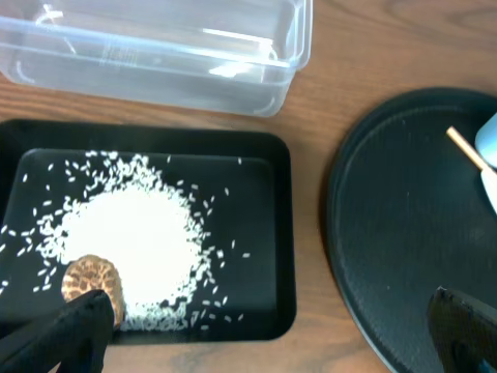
1. Scanning the image from left to right, would you reach the thin wooden stick near (451,133) before or after the gripper?
after
2. Quick one, camera's view: which side of the thin wooden stick near (451,133) is farther from the gripper, left or right?
right
